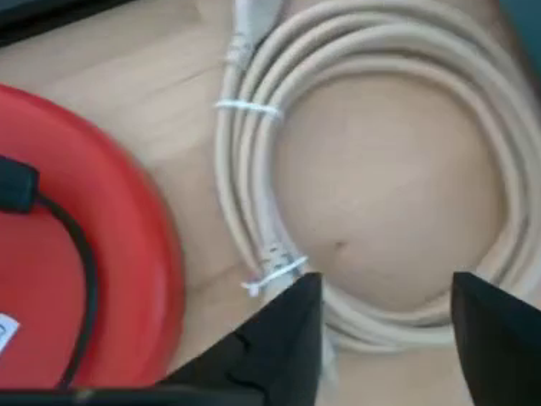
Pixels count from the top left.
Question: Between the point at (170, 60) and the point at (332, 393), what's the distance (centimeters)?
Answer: 14.5 centimeters.

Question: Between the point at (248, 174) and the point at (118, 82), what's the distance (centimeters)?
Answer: 6.2 centimeters.

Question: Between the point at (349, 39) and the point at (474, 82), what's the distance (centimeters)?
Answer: 5.6 centimeters.

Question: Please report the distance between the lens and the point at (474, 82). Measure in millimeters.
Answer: 186 millimeters.

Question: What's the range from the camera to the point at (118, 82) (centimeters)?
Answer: 19.0 centimeters.

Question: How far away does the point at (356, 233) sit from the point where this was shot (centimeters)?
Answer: 18.4 centimeters.

